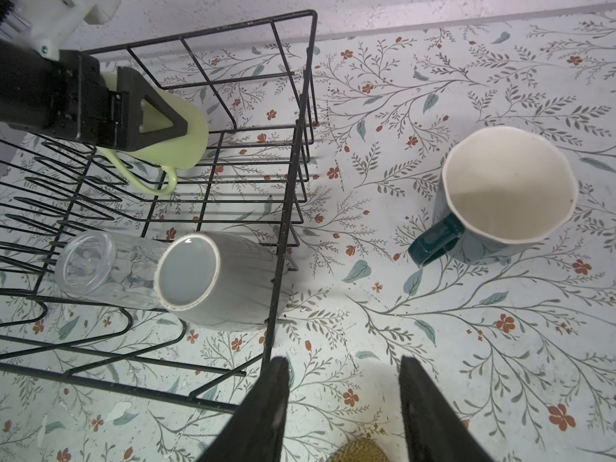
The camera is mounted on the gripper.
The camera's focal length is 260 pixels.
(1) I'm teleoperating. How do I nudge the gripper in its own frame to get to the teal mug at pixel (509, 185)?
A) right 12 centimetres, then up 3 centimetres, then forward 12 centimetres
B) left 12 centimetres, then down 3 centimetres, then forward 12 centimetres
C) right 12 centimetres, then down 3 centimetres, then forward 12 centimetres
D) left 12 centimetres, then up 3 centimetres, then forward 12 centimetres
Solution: A
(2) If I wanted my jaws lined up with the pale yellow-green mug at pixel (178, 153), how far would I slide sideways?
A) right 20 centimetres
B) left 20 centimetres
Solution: B
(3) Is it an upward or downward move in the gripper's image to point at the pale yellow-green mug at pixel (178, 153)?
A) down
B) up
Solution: B
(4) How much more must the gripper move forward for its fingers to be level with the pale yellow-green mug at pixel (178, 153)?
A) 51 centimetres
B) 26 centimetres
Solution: B
